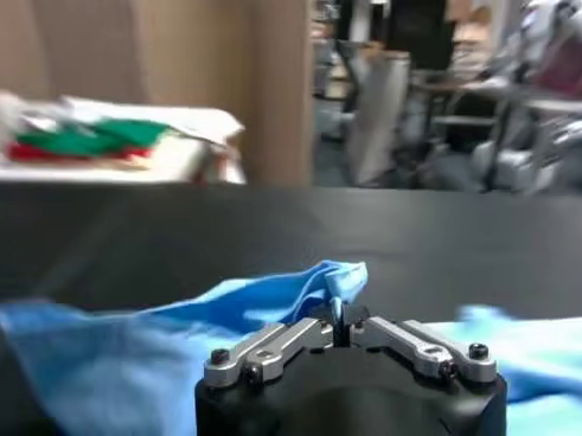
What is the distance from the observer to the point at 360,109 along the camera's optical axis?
2896mm

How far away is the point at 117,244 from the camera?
455 mm

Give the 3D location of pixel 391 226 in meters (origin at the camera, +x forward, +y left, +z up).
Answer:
(0.502, -0.133, -0.012)

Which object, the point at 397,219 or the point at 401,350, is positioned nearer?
the point at 401,350

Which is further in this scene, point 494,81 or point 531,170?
point 494,81

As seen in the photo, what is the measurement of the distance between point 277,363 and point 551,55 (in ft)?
6.95

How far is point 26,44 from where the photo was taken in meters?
1.71

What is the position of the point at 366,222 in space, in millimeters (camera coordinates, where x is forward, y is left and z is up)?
(511, -101, -5)

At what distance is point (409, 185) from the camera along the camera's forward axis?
2.44m

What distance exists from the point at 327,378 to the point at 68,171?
25.24 inches

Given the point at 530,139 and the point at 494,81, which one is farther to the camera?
the point at 530,139

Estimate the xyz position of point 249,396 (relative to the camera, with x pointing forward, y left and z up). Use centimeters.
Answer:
(14.4, 1.5, -6.5)

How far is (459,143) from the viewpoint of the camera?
373.1 cm

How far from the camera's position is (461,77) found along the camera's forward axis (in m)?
2.36

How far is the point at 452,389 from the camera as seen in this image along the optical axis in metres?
0.14

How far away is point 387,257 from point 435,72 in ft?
8.27

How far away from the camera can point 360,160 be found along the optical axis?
2724mm

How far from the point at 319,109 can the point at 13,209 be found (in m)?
4.53

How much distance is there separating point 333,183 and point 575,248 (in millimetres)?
2406

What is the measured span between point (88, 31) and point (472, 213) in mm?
1673

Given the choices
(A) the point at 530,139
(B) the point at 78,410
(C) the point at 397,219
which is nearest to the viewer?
(B) the point at 78,410

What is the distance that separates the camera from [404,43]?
201.5 cm

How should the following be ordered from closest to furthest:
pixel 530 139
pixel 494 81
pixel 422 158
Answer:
pixel 494 81 < pixel 422 158 < pixel 530 139
